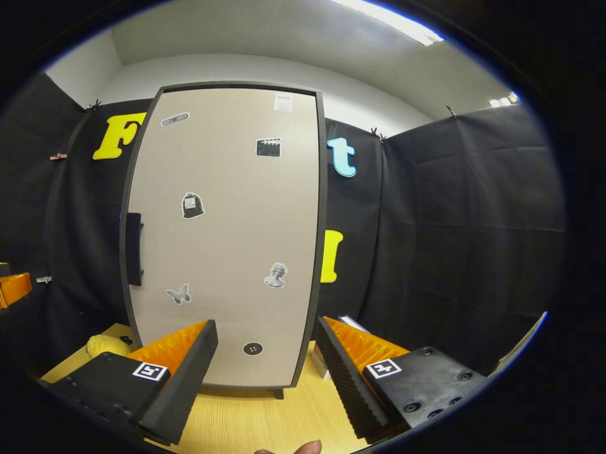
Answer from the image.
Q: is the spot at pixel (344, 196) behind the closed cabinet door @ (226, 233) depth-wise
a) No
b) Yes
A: b
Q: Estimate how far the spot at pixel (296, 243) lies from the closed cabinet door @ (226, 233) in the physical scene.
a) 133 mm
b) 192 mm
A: a
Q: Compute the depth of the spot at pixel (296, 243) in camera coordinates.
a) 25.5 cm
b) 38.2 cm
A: b
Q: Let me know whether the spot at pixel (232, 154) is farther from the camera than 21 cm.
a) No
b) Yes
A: b
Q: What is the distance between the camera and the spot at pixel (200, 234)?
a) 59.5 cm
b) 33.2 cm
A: b
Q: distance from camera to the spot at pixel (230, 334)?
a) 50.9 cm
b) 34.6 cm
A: b
